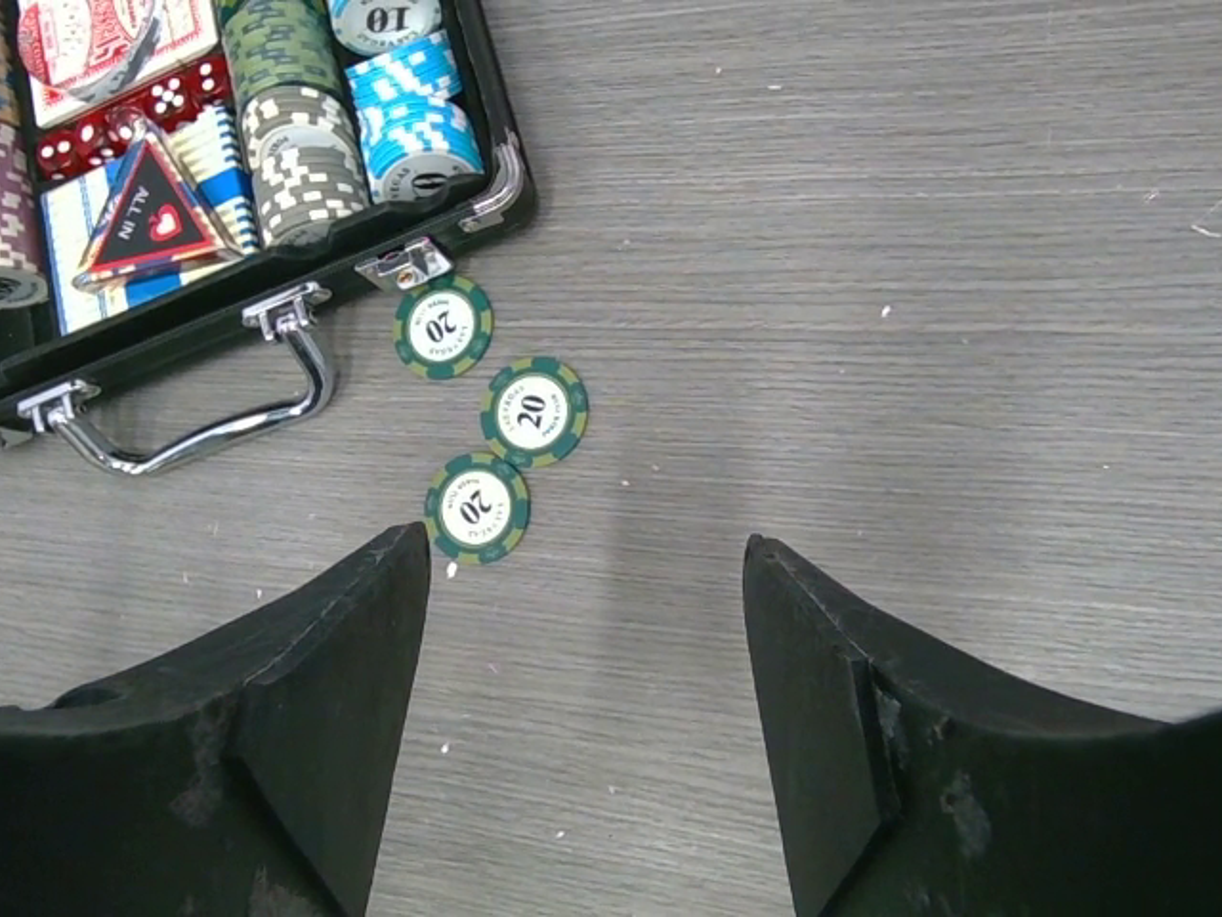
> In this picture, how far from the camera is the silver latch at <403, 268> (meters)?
Roughly 0.285 m from the viewpoint.
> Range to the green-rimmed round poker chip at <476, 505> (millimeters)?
It's about 296 mm away.
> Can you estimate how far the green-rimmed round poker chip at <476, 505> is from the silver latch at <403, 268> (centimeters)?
Straight line: 8.6 cm.
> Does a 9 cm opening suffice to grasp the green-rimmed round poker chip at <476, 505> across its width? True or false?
true
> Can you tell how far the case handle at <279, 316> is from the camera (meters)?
That's 0.292 m.
